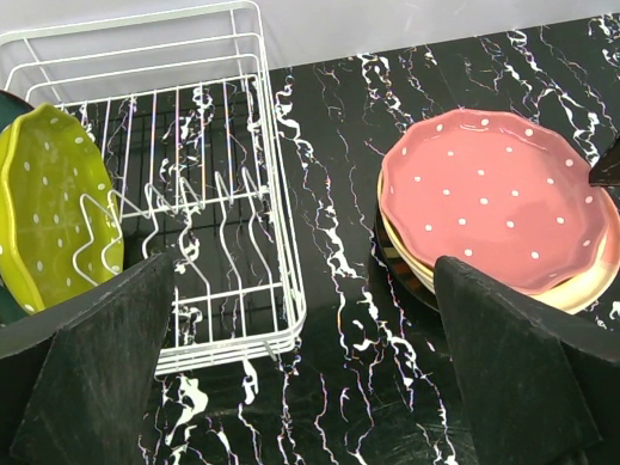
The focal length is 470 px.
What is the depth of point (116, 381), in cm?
10.2
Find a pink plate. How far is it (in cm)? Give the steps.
Location: (487, 190)
Endpoints: (383, 166), (605, 227)
Size in pixels = √((605 − 383)² + (227 − 166)²) = 230 px
Physical size ≈ 19.7 cm
Depth = focal length × physical size / size in pixels = 470 × 19.7 / 230 = 40.3 cm
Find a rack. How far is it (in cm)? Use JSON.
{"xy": [166, 89], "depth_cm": 62.2}
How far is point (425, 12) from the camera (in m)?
0.62
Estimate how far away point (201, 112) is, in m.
0.60
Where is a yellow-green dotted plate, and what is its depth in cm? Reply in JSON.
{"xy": [44, 163], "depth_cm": 38.2}
